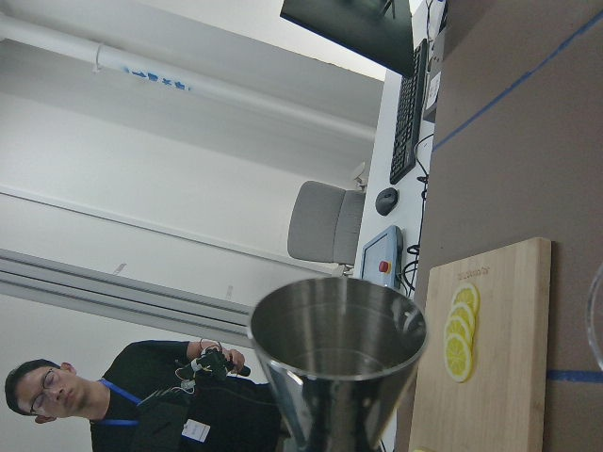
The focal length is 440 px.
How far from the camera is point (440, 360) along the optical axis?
59.1 cm

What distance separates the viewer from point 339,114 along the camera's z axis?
2581 mm

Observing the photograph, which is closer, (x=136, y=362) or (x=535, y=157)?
(x=535, y=157)

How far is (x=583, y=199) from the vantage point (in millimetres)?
441

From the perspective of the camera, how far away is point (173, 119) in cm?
267.5

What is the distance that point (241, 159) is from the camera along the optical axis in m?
2.71

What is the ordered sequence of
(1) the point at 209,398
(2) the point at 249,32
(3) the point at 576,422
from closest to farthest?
(3) the point at 576,422 < (1) the point at 209,398 < (2) the point at 249,32

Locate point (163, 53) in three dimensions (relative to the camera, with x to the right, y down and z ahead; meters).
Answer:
(-0.758, -0.961, 2.398)

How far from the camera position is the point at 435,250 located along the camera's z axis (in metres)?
0.72

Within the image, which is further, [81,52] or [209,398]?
[81,52]

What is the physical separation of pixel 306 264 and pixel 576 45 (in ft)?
7.17

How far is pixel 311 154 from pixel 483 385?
2.41 meters

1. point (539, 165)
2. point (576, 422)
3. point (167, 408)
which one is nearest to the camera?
point (576, 422)

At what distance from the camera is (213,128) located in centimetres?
271.4

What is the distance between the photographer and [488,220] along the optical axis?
595 millimetres

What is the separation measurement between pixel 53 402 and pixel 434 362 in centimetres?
145.5

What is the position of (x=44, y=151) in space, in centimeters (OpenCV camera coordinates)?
(-146.3, -44.1, 248.8)

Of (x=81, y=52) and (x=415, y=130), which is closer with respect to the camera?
(x=415, y=130)

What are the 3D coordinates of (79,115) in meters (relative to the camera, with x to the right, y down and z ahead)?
(-1.305, -0.665, 2.569)

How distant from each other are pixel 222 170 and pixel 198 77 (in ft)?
1.81

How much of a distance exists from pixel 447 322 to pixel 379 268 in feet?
1.68

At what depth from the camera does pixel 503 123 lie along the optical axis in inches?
24.30

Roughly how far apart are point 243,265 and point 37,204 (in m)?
1.18
